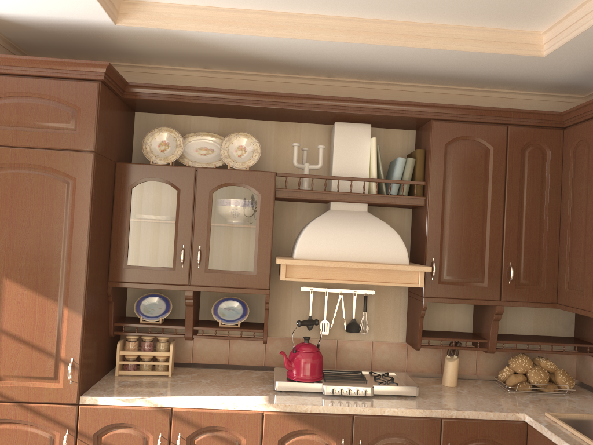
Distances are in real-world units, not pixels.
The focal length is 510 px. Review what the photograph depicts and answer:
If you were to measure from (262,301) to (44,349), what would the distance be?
3.69 feet

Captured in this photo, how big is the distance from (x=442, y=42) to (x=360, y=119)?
0.58 metres

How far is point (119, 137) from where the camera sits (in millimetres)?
2626

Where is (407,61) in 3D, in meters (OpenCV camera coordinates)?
(0.56, -0.81, 2.59)

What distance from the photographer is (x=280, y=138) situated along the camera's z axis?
293 cm

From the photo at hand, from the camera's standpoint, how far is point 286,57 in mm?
2622

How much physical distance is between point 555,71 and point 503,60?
0.33 metres

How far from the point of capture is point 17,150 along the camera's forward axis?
2.26 metres

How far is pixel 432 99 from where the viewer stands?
9.72 ft

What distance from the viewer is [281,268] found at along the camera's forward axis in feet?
8.15

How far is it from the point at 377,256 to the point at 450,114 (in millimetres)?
835

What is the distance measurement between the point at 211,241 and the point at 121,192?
514 millimetres

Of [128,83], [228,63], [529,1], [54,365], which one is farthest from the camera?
[228,63]

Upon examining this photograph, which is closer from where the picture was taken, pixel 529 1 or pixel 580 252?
pixel 529 1

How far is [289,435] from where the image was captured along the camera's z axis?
229 centimetres

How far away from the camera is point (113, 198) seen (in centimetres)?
258

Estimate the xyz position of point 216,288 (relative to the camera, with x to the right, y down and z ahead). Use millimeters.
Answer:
(-401, 334, 2585)

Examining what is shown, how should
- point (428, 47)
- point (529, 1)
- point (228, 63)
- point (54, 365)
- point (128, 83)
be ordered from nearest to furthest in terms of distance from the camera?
point (529, 1) < point (54, 365) < point (428, 47) < point (128, 83) < point (228, 63)

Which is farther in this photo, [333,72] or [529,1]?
[333,72]

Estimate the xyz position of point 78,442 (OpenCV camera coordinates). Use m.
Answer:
(-0.95, 0.96, 2.24)

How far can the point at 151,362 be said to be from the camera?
8.64ft

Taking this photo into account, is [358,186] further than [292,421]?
Yes

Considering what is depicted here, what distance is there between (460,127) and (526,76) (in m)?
0.45
